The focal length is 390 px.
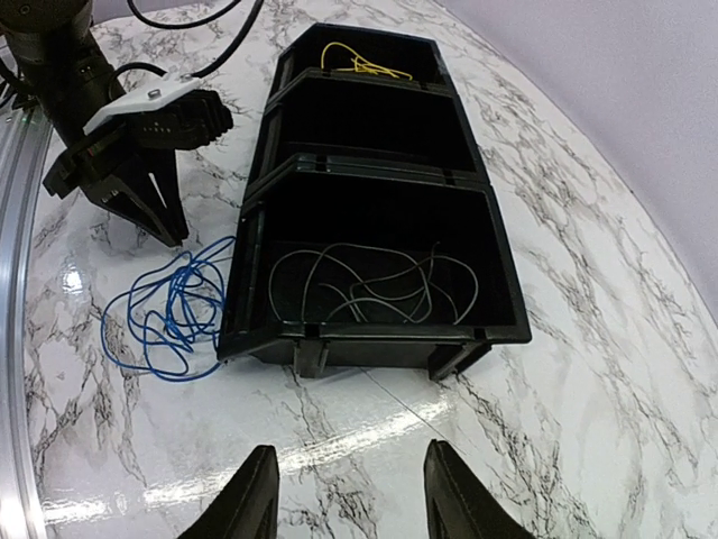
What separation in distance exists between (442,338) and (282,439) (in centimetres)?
12.1

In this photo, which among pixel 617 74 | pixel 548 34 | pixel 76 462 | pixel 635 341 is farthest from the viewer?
pixel 548 34

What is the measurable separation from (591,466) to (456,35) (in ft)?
2.239

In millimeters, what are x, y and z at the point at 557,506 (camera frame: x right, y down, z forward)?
(153, 177, 219)

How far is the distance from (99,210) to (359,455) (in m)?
0.295

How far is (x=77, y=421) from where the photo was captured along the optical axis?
0.670ft

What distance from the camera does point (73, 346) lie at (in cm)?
23.1

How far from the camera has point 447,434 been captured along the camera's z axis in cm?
24.3

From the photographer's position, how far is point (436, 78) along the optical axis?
35.6 centimetres

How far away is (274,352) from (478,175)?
7.36 inches

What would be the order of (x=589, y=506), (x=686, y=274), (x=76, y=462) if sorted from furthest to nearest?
(x=686, y=274) → (x=589, y=506) → (x=76, y=462)

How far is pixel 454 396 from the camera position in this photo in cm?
25.8

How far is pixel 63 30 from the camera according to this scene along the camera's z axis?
5.19 inches

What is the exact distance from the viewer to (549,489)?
22.7cm

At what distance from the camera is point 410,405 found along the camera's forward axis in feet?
0.824

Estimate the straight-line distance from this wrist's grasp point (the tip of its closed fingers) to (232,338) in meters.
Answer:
0.137

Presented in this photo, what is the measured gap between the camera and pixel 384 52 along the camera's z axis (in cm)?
39.6

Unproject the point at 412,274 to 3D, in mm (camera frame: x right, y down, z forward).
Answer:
(49, 6, 303)

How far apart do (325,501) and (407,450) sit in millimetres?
63

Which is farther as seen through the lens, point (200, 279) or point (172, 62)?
point (172, 62)

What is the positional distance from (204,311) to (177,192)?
0.287 feet

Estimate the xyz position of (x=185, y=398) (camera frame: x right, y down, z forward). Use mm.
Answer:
(-108, 87, 230)

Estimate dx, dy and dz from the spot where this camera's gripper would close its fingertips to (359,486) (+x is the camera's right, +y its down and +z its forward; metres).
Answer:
(0.005, 0.087, 0.124)

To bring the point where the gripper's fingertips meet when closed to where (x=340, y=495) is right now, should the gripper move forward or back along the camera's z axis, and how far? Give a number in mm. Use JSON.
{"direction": "forward", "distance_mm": 119}

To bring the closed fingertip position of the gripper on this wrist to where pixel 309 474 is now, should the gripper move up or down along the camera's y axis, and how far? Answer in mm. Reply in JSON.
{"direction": "down", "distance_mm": 78}

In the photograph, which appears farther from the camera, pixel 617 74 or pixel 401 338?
pixel 617 74

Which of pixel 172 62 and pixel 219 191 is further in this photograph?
pixel 172 62
